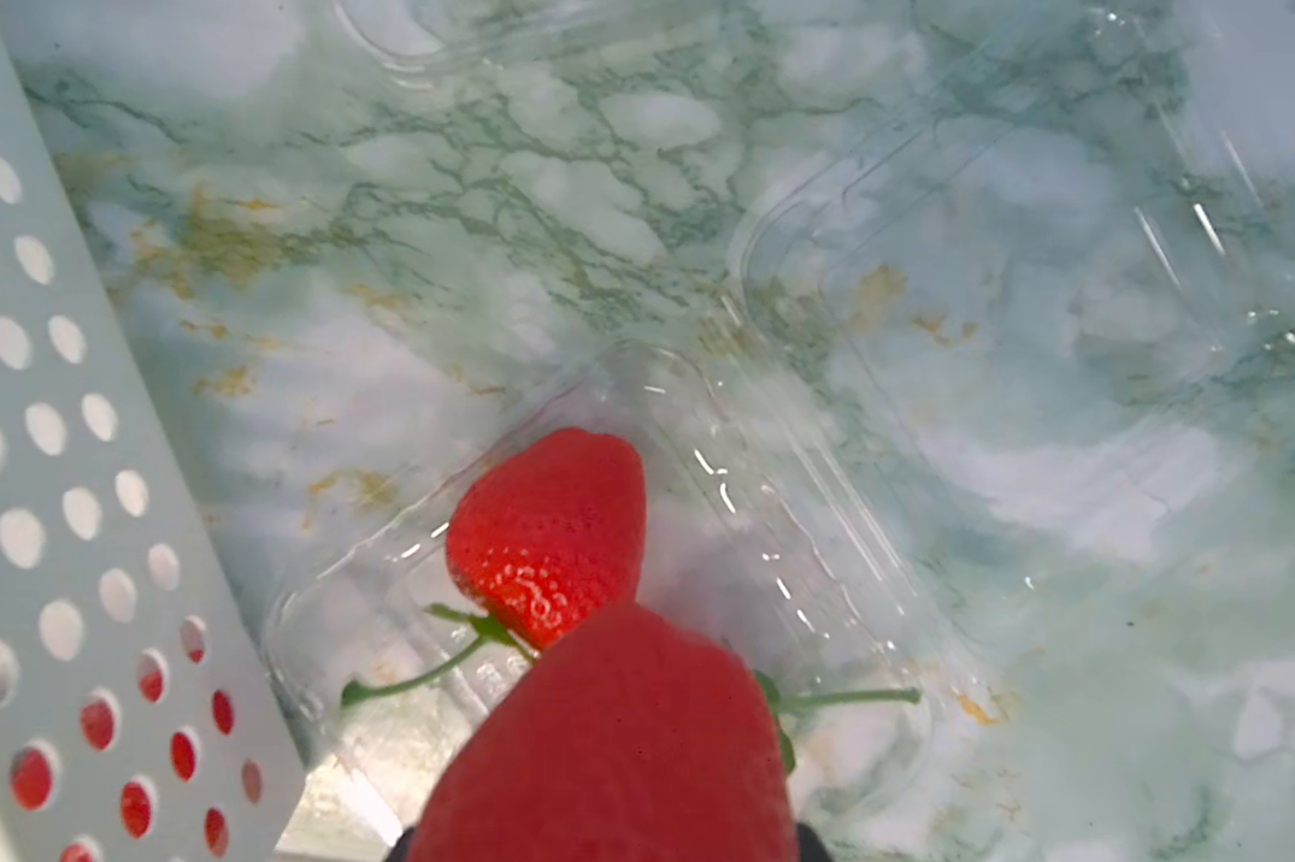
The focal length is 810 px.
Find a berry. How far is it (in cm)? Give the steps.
Location: (549, 532)
Endpoints: (461, 592), (645, 486)
Size in pixels = sqrt((645 - 461)**2 + (592 - 486)**2) = 212 px
Real size ~ 3.9 cm
Distance = focal length * real size / size in pixels = 810 * 3.9 / 212 = 14.9 cm
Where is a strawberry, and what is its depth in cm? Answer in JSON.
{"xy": [599, 804], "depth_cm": 7.3}
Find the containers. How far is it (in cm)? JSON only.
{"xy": [793, 507], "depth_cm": 18.2}
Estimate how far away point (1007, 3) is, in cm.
17.0
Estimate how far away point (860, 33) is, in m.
0.170
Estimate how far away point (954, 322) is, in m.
0.177
